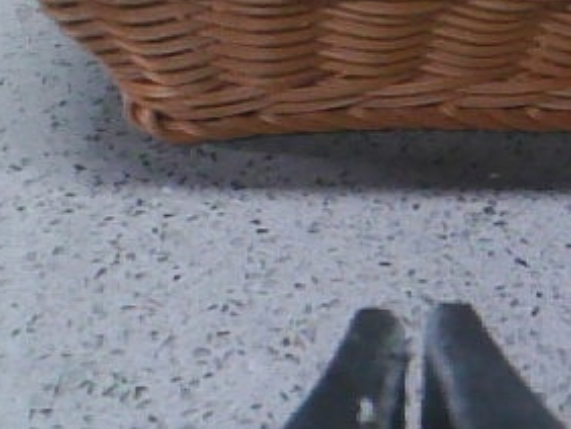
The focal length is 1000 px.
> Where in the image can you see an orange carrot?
I don't see an orange carrot.
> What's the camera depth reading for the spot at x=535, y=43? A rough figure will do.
Looks like 20 centimeters.
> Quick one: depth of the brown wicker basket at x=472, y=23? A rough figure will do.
About 19 centimeters from the camera.
